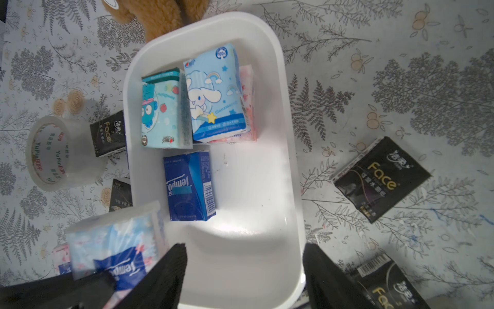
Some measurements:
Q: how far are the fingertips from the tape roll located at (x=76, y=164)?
27.4 cm
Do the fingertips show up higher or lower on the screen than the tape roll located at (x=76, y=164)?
lower
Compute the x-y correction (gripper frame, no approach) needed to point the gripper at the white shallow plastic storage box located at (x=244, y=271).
left 0.1 cm, down 10.8 cm
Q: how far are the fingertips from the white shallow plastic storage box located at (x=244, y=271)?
12.2 cm
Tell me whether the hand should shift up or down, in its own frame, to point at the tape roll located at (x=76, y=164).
down
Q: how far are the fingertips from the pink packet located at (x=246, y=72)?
15.4 cm
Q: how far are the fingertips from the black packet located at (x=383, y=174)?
14.4 cm
